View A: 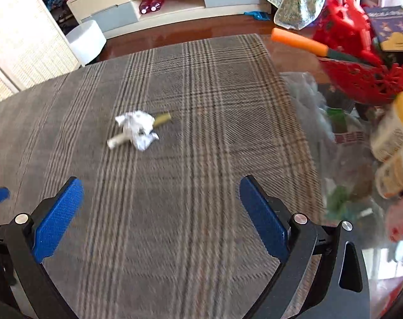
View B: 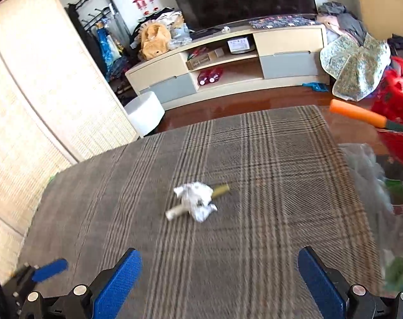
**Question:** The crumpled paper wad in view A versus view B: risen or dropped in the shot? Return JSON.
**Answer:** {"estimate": "risen"}

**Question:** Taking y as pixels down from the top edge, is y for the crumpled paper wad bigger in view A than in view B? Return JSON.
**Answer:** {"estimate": "no"}

